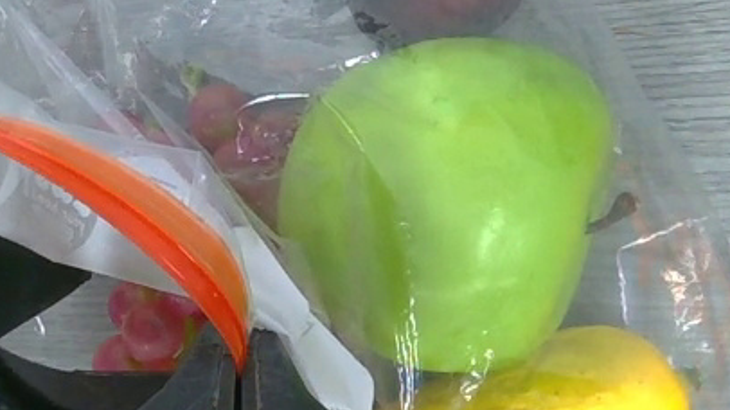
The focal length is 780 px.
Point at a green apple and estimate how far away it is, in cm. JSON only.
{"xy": [454, 144], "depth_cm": 15.6}
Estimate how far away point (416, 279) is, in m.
0.159
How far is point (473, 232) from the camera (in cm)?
15.4
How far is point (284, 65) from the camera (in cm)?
23.6
